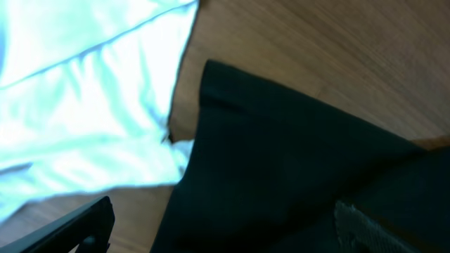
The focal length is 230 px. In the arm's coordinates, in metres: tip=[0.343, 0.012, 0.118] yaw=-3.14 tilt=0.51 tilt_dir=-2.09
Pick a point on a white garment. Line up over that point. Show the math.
White garment: at (93, 50)
Going straight down, the gripper lands at: (188, 159)
Offset right in the image ~ -0.079 m
Offset up in the image ~ 0.092 m
Image right, in the arm's axes = (cos(yaw), sin(yaw)) = (cos(-3.14), sin(-3.14)) = (-1.000, -0.002)
Image up, in the arm's axes = (-sin(yaw), cos(yaw)) = (0.002, -1.000)
Move = offset right * image right + offset up * image up = -0.079 * (-1.000, -0.002) + 0.092 * (0.002, -1.000) = (0.079, -0.092) m
Target = tip + move = (0.343, 0.012) + (0.079, -0.092) = (0.422, -0.080) m
Length of the move = sqrt(0.079**2 + (-0.092)**2) = 0.121 m
Lined up to begin with (within 0.02 m)? 0.121 >= 0.02, so no
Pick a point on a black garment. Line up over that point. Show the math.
Black garment: at (288, 154)
Going straight down, the gripper lands at: (188, 159)
Offset right in the image ~ 0.108 m
Offset up in the image ~ 0.001 m
Image right, in the arm's axes = (cos(yaw), sin(yaw)) = (cos(-3.14), sin(-3.14)) = (-1.000, -0.002)
Image up, in the arm's axes = (-sin(yaw), cos(yaw)) = (0.002, -1.000)
Move = offset right * image right + offset up * image up = 0.108 * (-1.000, -0.002) + 0.001 * (0.002, -1.000) = (-0.108, -0.001) m
Target = tip + move = (0.343, 0.012) + (-0.108, -0.001) = (0.235, 0.011) m
Length of the move = sqrt((-0.108)**2 + (-0.001)**2) = 0.108 m
Lined up to begin with (within 0.02 m)? 0.108 >= 0.02, so no
